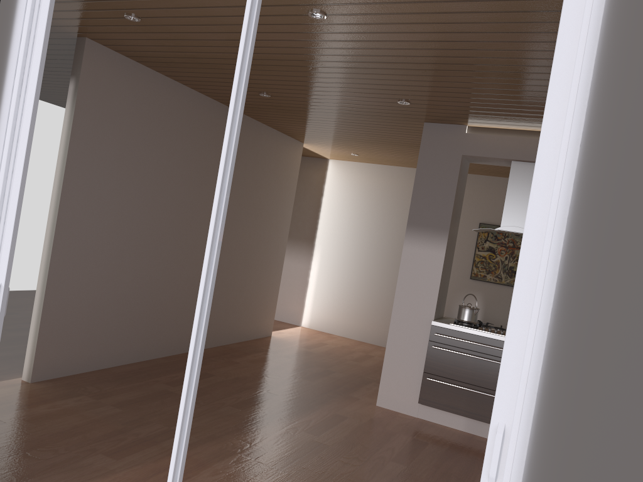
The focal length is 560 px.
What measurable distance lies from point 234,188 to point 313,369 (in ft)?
7.33

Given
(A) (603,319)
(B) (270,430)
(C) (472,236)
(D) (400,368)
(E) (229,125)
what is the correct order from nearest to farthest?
(A) (603,319)
(E) (229,125)
(B) (270,430)
(D) (400,368)
(C) (472,236)

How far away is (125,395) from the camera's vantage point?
173 inches

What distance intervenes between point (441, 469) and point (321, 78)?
3.03 metres

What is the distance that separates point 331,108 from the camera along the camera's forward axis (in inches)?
209

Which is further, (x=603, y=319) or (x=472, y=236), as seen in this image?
(x=472, y=236)

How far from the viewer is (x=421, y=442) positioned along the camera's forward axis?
444 centimetres

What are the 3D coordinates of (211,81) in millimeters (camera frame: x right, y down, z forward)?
(-990, -1435, 5002)

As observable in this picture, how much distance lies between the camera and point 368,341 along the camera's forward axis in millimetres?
8398

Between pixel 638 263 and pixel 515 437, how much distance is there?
1.85ft

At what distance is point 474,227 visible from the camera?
25.7ft

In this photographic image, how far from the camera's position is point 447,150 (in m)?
5.11

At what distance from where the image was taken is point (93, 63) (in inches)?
172

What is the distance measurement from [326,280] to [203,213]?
3264 millimetres

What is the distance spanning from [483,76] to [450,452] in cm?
281

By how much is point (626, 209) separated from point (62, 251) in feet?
13.4

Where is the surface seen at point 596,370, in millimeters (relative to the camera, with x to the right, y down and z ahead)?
(711, 335, 1437)

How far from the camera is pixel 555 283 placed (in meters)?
1.49

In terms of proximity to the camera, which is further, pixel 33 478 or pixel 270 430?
pixel 270 430

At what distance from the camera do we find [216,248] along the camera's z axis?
2.02 meters

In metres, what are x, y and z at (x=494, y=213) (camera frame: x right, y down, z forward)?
(2.41, -0.38, 7.74)

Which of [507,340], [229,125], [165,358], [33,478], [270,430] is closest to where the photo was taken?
[507,340]
